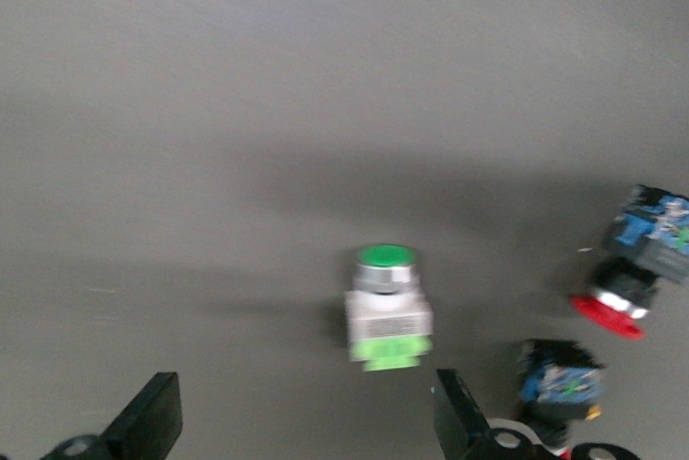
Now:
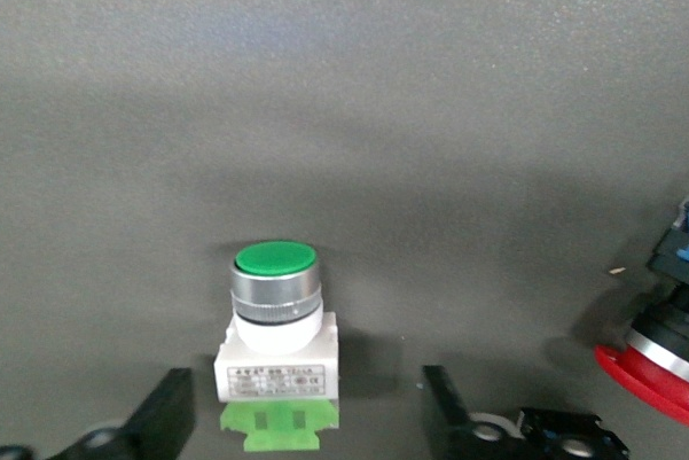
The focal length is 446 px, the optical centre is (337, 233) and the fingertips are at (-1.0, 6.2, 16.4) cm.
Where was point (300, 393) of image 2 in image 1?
[404, 333]
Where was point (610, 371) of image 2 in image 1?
[580, 309]
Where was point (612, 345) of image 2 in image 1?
[581, 294]
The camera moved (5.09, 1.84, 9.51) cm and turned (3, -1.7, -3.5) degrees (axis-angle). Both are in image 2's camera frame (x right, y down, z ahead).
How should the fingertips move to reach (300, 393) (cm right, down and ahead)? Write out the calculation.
In image 1: (404, 333)
Lens distortion: small
Corrected for the turn = (404, 333) rotated by (-3, 1.7, 3.5) degrees = (412, 363)
Parallax in x = 412 - 300 = 112 px
Pixels from centre = 412 - 337 = 75 px
Depth = (focal length * move right - pixels from centre * move ahead) / parallax = (446 * 5.09 - 75 * 9.51) / 112 = (2270.14 - 713.25) / 112 = 1556.89 / 112 = 13.9 cm
Right of the camera = (x - centre x) * depth / focal length = (300 - 337) * 13.9 / 446 = -1.2 cm
Down from the camera = (y - centre y) * depth / focal length = (393 - 233) * 13.9 / 446 = 5.0 cm
Offset = (right, down, depth) - fingertips = (-1.2, 5.0, 13.9) - (-1.0, 6.2, 16.4) = (-0.2, -1.2, -2.5) cm
Would closing now pinch that exact spot? maybe
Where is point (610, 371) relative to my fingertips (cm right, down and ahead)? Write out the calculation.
In image 1: (580, 309)
Lens distortion: small
Corrected for the turn = (580, 309) rotated by (-3, 1.7, 3.5) degrees = (594, 350)
Parallax in y = 350 - 371 = -21 px
Pixels from centre = 350 - 233 = 117 px
Depth = (focal length * move down - pixels from centre * move ahead) / parallax = (446 * 1.84 - 117 * 9.51) / (-21) = (820.64 - 1112.67) / (-21) = -292.03 / (-21) = 13.9 cm
Right of the camera ≈ 8.7 cm
Down from the camera ≈ 4.3 cm
Offset = (right, down, depth) - fingertips = (8.7, 4.3, 13.9) - (-1.0, 6.2, 16.4) = (9.7, -1.9, -2.5) cm
Would closing now pinch that exact spot? no
